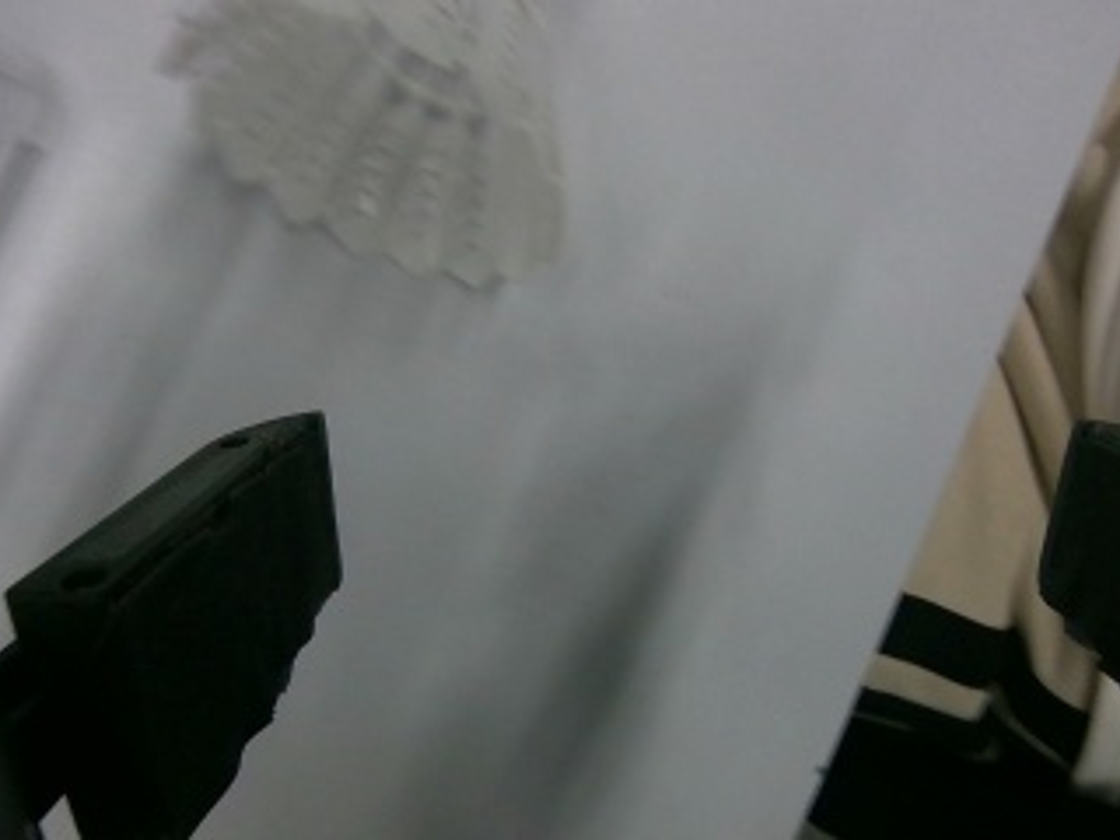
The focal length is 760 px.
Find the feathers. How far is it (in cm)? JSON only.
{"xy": [386, 120], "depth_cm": 15.2}
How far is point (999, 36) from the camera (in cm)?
17.0
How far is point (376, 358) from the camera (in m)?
0.151
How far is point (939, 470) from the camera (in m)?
0.169
